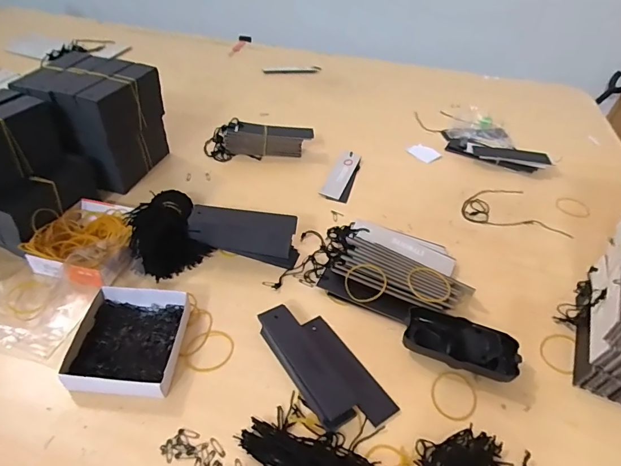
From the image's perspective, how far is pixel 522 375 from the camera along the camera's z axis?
0.425 m

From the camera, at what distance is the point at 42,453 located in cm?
33.7

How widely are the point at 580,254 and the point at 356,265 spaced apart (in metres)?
0.323

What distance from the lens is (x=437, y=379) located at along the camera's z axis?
41.6cm

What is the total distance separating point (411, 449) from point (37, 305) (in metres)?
0.418

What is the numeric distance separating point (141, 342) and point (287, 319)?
0.151 meters

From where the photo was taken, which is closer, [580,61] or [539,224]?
[539,224]

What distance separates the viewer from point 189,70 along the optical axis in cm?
88.6

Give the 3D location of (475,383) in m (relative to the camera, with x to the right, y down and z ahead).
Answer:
(0.164, 0.150, 0.417)

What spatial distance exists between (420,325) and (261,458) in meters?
0.209

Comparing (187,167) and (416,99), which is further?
(416,99)

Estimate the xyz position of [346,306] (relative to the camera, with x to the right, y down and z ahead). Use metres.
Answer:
(0.040, 0.083, 0.465)

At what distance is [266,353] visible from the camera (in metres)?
0.420

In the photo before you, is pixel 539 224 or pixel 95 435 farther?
pixel 539 224

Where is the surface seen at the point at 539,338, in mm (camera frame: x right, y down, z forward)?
(251, 116, 462)

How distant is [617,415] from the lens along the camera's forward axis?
0.404 m

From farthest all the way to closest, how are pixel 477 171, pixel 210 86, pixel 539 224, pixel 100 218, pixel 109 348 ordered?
pixel 210 86 → pixel 477 171 → pixel 539 224 → pixel 100 218 → pixel 109 348

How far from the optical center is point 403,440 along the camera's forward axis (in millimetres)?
368

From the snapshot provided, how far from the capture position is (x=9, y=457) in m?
0.333

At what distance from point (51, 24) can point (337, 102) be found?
0.745m

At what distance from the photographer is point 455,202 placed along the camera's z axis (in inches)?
24.88

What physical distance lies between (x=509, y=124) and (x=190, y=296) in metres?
0.719

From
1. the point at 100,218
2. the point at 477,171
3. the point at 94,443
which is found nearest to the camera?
the point at 94,443
